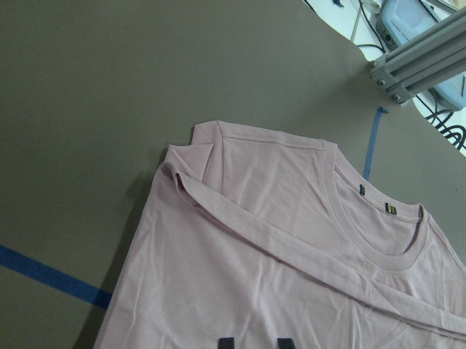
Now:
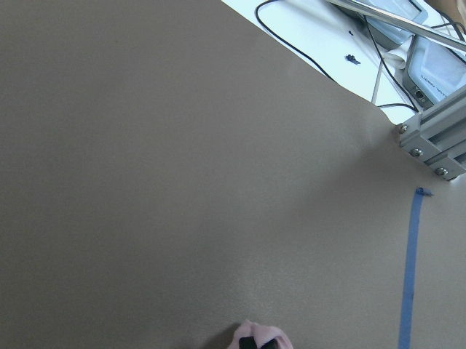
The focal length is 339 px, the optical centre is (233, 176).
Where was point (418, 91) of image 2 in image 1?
[387, 34]
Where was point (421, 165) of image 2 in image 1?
[383, 91]
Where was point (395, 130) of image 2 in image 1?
[368, 65]
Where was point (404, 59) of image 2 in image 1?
[379, 5]
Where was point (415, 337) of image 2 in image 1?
[368, 194]
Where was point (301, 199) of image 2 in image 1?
[307, 107]
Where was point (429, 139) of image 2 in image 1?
[390, 73]
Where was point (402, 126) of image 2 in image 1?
[373, 62]
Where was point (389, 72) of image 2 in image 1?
[366, 17]
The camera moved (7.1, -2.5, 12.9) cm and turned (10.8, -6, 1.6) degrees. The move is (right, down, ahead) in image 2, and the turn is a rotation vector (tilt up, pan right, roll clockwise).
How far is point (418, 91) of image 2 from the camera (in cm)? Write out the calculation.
Match in image 1: (387, 34)
Lens distortion: small
Without the rotation = (387, 34) rotated by (-10.8, 6, -1.6) degrees = (418, 94)
Disparity in y = 94 - 91 = 3 px, too small to triangulate
Depth ≈ 58.8 cm
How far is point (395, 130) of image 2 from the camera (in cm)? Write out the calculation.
Match in image 1: (368, 65)
Lens distortion: small
Without the rotation = (368, 65) rotated by (-10.8, 6, -1.6) degrees = (402, 125)
Disparity in x = 402 - 395 = 7 px, too small to triangulate
Depth ≈ 33.2 cm
